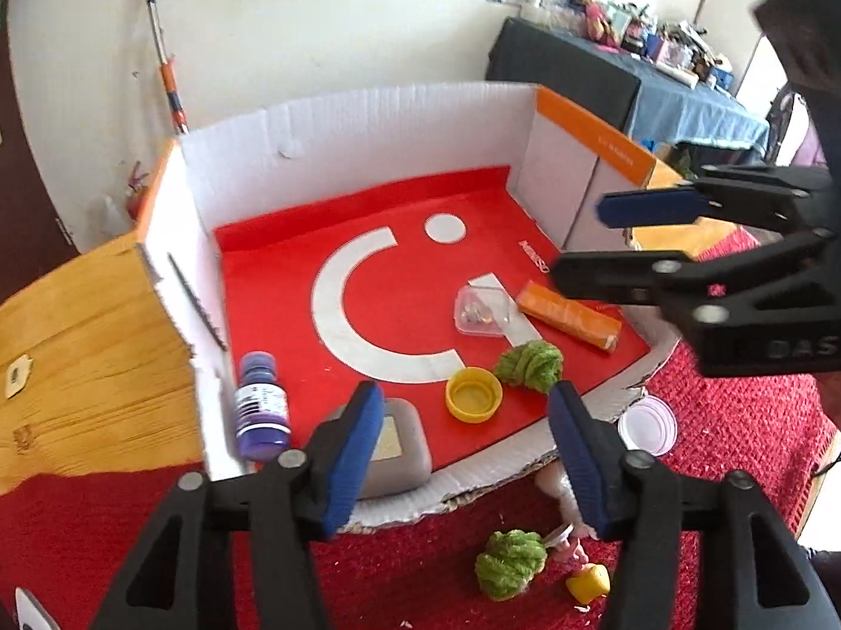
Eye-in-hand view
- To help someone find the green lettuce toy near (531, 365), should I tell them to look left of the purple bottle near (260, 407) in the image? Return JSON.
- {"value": "no"}
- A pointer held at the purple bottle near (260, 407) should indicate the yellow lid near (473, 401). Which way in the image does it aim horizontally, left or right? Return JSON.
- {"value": "right"}
